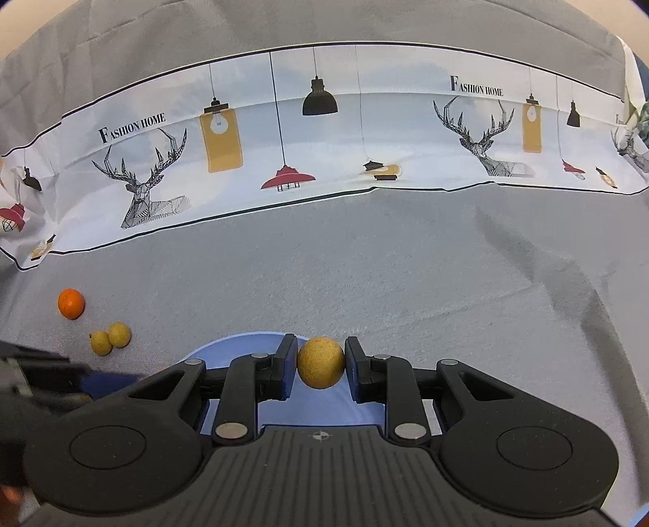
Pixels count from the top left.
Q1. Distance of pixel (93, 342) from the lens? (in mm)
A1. 250mm

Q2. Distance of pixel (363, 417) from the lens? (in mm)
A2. 212mm

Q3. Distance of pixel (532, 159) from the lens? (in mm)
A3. 488mm

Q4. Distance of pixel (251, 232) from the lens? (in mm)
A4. 369mm

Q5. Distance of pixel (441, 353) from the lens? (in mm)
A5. 253mm

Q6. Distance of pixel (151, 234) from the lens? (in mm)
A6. 383mm

